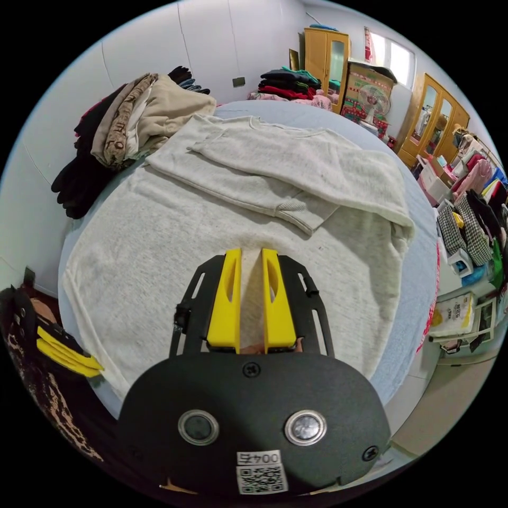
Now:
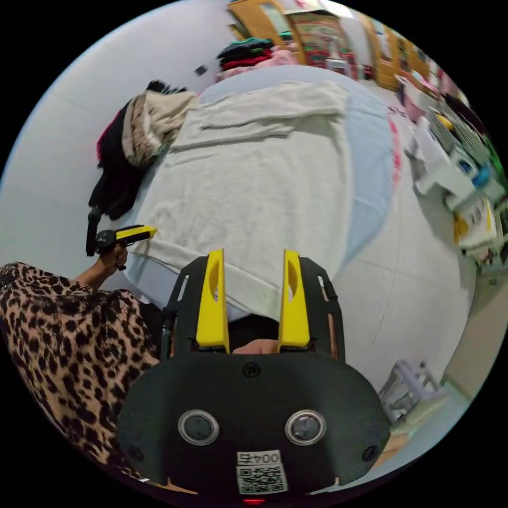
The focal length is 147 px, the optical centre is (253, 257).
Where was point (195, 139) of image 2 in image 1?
[173, 164]
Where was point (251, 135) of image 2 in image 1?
[246, 201]
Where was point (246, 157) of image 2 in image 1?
[222, 247]
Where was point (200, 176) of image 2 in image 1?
[146, 239]
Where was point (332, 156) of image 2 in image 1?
[362, 310]
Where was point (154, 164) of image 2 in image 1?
[124, 172]
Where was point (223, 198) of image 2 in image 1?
[160, 313]
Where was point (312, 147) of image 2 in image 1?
[340, 278]
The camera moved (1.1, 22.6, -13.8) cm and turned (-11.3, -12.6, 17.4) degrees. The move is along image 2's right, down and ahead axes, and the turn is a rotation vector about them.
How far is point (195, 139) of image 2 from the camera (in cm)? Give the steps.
Match in image 1: (173, 164)
Lens distortion: too large to triangulate
Depth by eye ≈ 46.1 cm
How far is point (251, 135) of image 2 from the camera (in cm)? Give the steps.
Match in image 1: (246, 201)
Lens distortion: too large to triangulate
Depth by eye ≈ 34.8 cm
